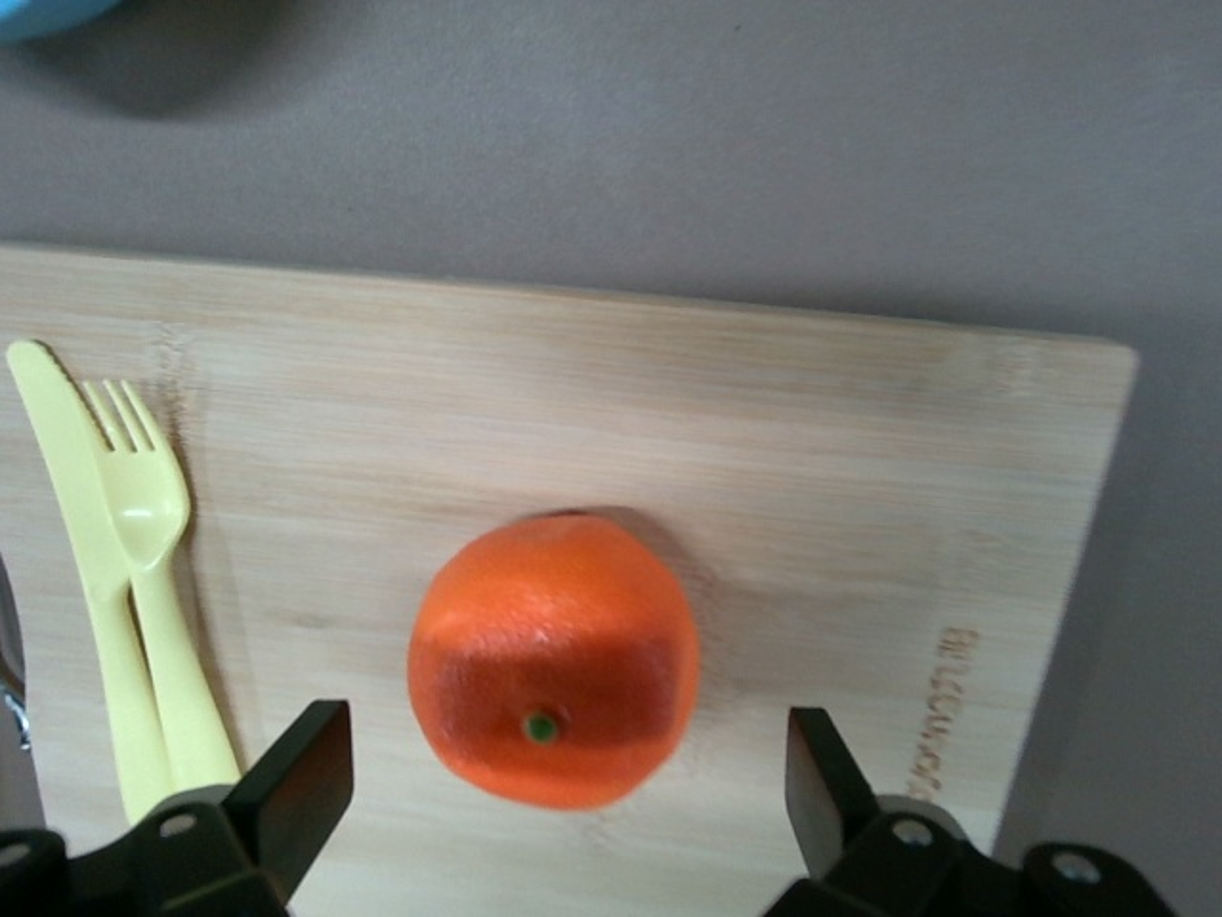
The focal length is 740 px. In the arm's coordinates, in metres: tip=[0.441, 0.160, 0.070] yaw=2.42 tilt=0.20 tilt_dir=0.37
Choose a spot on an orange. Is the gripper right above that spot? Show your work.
Orange: pixel (554, 654)
Spot straight below the gripper: (574, 729)
Error right in the image ≈ -0.004 m
Error up in the image ≈ 0.019 m
Image right, in the arm's axes = (cos(yaw), sin(yaw)) = (cos(2.42), sin(2.42)) = (-0.751, 0.661)
Image up, in the arm's axes = (-sin(yaw), cos(yaw)) = (-0.661, -0.751)
Move = error right · image right + error up · image up = -0.004 · (-0.751, 0.661) + 0.019 · (-0.661, -0.751) = (-0.010, -0.017) m
Goal = tip + move = (0.441, 0.160) + (-0.010, -0.017) = (0.431, 0.143) m
Distance to move = √((-0.010)² + (-0.017)²) = 0.01972 m
Lined up (within 0.02 m)? 0.01972 < 0.02, so yes
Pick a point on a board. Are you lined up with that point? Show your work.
Board: pixel (863, 491)
Spot straight below the gripper: (574, 729)
Error right in the image ≈ 0.074 m
Error up in the image ≈ 0.041 m
Image right, in the arm's axes = (cos(yaw), sin(yaw)) = (cos(2.42), sin(2.42)) = (-0.751, 0.661)
Image up, in the arm's axes = (-sin(yaw), cos(yaw)) = (-0.661, -0.751)
Move = error right · image right + error up · image up = 0.074 · (-0.751, 0.661) + 0.041 · (-0.661, -0.751) = (-0.083, 0.018) m
Goal = tip + move = (0.441, 0.160) + (-0.083, 0.018) = (0.358, 0.178) m
Distance to move = √((-0.083)² + 0.018²) = 0.085 m
Lined up (within 0.02 m)? 0.085 ≥ 0.02, so no
